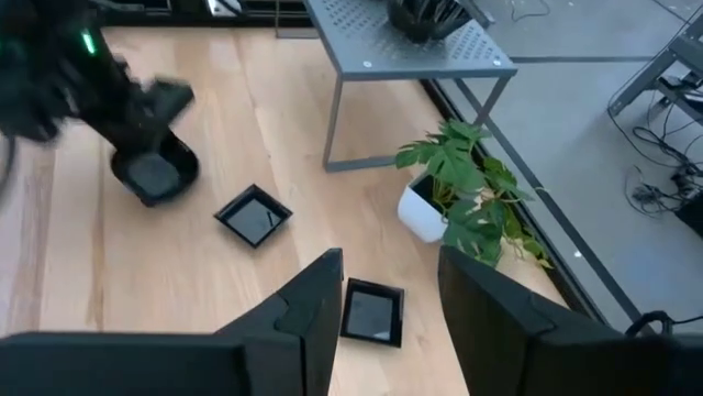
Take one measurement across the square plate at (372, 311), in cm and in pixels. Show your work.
True span ≈ 5.9 cm
Edges: (369, 340), (380, 284)
Span in pixels = √((380 − 369)² + (340 − 284)²) = 57 px
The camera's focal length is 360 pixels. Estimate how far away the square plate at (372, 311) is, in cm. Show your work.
Distance from the camera = focal length × true span / span in pixels = 360 × 5.9 / 57 = 37.3 cm
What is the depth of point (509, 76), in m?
0.437
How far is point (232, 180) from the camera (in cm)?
43.5
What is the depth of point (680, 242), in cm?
176.0
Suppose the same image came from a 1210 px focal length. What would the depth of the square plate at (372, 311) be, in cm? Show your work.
Distance from the camera = focal length × true span / span in pixels = 1210 × 5.9 / 57 = 125.2 cm
